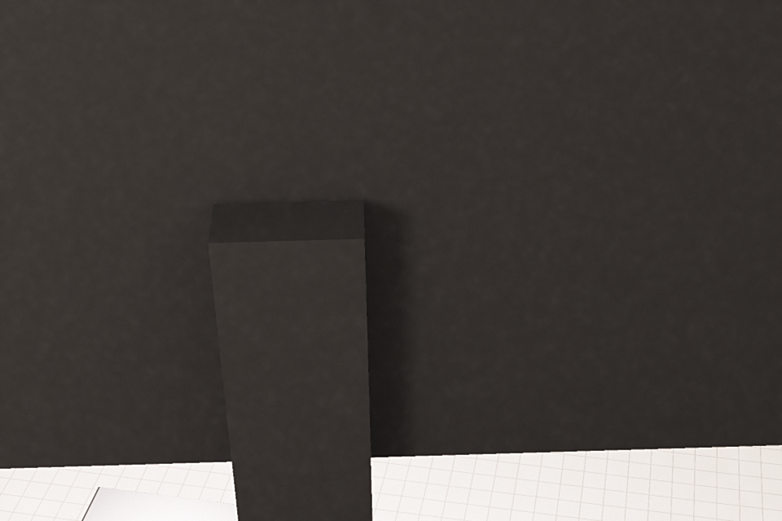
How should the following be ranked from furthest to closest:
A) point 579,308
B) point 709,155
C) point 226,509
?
point 226,509, point 579,308, point 709,155

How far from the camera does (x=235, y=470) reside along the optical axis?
1.839 feet

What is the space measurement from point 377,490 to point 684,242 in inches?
55.37

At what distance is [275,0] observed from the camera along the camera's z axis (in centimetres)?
47.3

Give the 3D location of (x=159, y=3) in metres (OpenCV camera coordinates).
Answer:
(-0.077, -0.086, 0.473)

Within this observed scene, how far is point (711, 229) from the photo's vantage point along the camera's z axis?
0.533 meters

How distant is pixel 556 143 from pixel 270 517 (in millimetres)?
195

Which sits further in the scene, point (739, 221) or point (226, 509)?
point (226, 509)

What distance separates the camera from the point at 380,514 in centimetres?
186.3

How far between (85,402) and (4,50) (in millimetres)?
159

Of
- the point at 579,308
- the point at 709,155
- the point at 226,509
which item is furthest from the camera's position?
the point at 226,509

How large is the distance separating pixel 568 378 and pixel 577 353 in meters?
0.013

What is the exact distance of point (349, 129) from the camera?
1.650ft

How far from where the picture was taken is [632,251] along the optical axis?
53.7 centimetres

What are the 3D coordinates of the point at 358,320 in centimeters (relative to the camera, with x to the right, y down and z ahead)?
(-1.2, 2.2, 51.9)

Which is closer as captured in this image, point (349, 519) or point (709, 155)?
point (709, 155)

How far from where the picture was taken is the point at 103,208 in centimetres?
51.9

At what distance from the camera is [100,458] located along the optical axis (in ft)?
1.938

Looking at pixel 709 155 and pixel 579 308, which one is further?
pixel 579 308

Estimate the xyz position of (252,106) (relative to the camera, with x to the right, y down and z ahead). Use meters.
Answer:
(-0.048, -0.054, 0.496)

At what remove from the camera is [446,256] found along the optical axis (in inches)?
21.10

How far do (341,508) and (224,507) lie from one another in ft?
0.726

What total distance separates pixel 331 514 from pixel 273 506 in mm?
24
